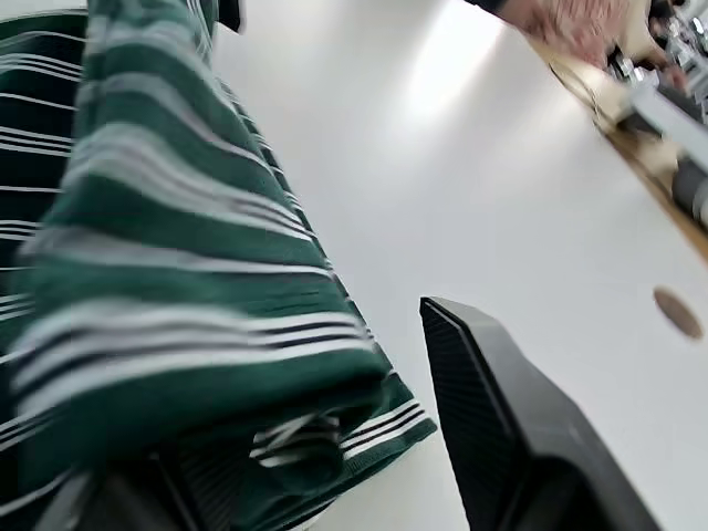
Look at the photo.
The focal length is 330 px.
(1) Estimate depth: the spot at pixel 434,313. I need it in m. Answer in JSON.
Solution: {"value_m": 0.085}
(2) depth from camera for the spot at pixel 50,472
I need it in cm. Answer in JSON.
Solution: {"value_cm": 7.6}
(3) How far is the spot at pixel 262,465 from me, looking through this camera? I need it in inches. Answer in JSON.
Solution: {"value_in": 4.1}
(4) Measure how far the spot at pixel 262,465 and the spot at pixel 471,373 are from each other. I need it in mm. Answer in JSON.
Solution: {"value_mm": 74}
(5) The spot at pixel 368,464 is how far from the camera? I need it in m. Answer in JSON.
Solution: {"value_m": 0.119}
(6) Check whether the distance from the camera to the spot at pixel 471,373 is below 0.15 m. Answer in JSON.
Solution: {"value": true}
